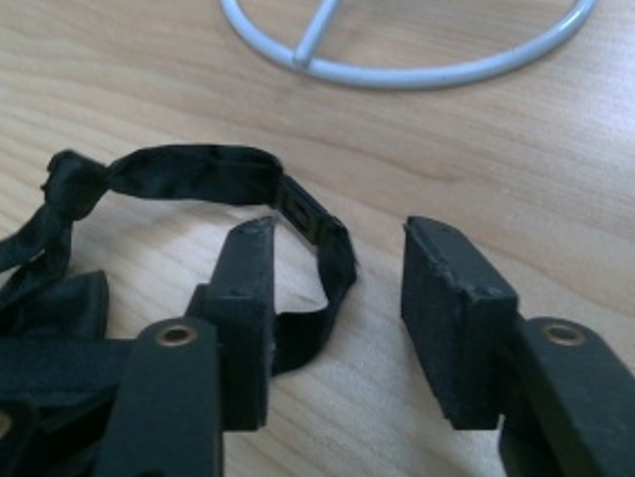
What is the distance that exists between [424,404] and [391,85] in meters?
0.092

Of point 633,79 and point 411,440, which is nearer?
point 411,440

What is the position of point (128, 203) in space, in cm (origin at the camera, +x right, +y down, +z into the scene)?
(-5.4, -1.0, 13.6)

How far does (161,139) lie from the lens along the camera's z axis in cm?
14.7

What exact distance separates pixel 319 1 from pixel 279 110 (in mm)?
54

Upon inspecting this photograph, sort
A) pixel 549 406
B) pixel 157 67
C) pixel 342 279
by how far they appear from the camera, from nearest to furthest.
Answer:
pixel 549 406, pixel 342 279, pixel 157 67

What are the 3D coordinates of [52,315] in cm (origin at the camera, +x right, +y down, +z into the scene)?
(-6.3, 1.8, 11.2)

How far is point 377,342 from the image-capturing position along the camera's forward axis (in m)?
0.110

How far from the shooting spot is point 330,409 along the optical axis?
0.340ft

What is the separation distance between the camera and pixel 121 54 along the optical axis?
169 millimetres

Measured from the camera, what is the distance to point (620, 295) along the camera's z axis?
111 millimetres

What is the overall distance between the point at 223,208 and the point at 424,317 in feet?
0.219

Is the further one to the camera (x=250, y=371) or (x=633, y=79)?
(x=633, y=79)

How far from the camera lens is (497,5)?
163mm

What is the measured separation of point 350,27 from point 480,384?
13.1 cm

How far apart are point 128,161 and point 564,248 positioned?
0.113 meters

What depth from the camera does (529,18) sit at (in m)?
0.158

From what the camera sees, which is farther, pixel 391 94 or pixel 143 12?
pixel 143 12

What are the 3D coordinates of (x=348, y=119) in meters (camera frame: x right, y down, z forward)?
(0.009, -0.035, 0.144)

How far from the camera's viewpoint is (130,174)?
0.420ft

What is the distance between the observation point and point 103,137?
0.491 feet

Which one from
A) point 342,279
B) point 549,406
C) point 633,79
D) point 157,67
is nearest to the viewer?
point 549,406

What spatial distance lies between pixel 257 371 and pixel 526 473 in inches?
1.53
